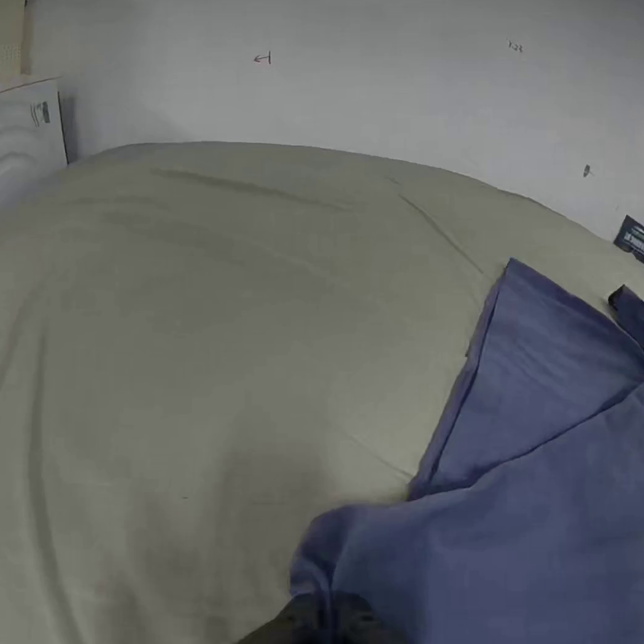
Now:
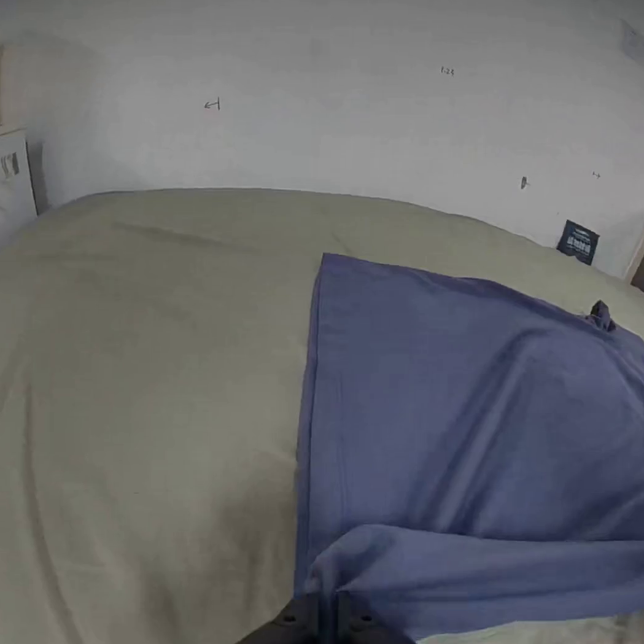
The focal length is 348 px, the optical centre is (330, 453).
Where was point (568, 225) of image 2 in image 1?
[627, 220]
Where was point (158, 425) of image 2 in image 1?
[204, 402]
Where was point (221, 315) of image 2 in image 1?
[282, 269]
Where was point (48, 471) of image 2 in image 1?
[56, 454]
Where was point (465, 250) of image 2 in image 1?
[533, 232]
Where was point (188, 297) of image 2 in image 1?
[240, 246]
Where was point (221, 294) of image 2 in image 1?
[280, 246]
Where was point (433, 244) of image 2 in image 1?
[501, 220]
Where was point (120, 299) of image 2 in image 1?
[156, 245]
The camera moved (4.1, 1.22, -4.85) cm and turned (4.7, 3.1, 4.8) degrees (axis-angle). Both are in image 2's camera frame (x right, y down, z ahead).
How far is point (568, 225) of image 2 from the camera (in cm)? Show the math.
In image 1: (627, 220)
Lens distortion: too large to triangulate
Depth by eye ≈ 87.2 cm
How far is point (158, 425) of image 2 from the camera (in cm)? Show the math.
In image 1: (204, 402)
Lens distortion: too large to triangulate
Depth by eye ≈ 21.7 cm
